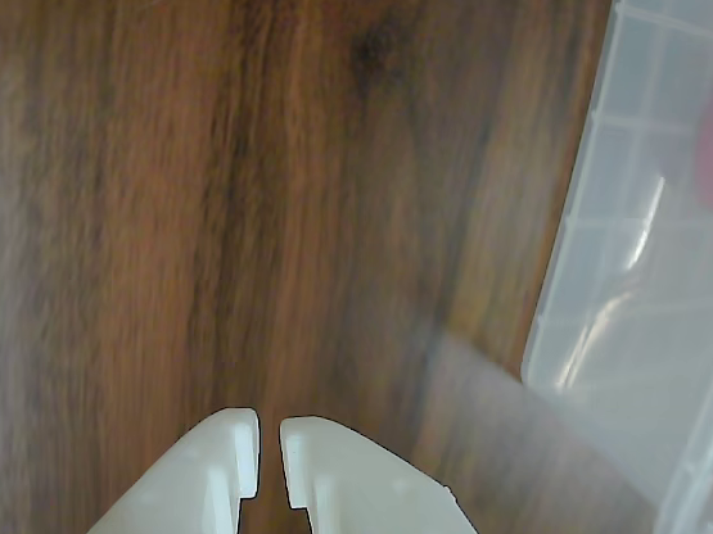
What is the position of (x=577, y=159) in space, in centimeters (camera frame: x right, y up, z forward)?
(7.9, 3.8, 19.6)

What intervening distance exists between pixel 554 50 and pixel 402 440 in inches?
5.84

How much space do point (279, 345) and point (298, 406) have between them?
24mm

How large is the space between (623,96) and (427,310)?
10.6 centimetres

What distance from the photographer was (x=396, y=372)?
0.641ft

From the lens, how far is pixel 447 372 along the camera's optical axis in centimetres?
20.4

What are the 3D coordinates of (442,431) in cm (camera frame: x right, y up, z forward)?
(3.3, -6.3, 21.3)

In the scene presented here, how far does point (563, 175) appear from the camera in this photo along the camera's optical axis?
196 millimetres

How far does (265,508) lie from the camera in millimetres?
195

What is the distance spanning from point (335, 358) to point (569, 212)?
97 mm

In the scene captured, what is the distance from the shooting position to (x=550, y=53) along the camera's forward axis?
180 millimetres

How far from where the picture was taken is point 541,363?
0.710 feet

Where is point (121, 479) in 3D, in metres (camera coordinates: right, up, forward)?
(-0.077, -0.071, 0.171)

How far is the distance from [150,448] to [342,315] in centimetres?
7.6

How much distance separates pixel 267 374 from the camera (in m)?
0.18

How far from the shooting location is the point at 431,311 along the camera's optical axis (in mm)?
193

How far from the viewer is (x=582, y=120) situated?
0.631 feet

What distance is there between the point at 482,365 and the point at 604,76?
4.54 inches
